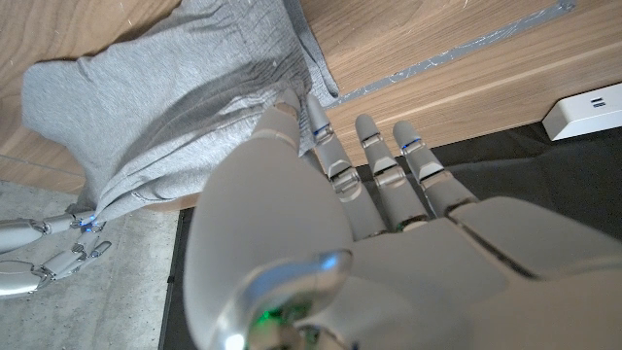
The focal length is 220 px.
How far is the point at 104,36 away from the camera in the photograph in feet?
0.834

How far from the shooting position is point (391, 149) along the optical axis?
1.736 ft

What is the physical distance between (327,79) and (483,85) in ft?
0.852

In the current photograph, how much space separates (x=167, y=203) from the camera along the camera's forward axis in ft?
2.843

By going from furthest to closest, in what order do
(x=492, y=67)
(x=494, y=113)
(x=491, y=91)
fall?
(x=494, y=113) → (x=491, y=91) → (x=492, y=67)

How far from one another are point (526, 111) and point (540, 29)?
0.196 metres

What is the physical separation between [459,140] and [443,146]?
0.033 m

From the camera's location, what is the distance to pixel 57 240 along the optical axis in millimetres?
712

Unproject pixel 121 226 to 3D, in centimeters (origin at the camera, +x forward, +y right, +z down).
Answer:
(86.0, -75.7, 15.0)

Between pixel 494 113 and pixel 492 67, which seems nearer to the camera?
pixel 492 67

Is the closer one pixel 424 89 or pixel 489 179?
pixel 424 89

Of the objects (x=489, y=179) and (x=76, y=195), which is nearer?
(x=489, y=179)

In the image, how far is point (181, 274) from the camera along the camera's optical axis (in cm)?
87.1

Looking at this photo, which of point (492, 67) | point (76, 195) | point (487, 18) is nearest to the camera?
point (487, 18)

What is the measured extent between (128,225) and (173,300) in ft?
1.107

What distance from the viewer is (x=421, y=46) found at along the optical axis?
0.936 feet

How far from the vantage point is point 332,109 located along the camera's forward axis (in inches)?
15.36

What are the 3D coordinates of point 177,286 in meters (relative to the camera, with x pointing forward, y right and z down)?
(0.862, -0.538, 0.372)

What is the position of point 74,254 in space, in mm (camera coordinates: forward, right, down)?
(331, -365, 98)

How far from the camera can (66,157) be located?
51.7 cm

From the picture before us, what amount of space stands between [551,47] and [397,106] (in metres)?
0.201

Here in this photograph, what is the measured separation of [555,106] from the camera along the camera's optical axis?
1.314 ft

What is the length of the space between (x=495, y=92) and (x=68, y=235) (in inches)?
48.66
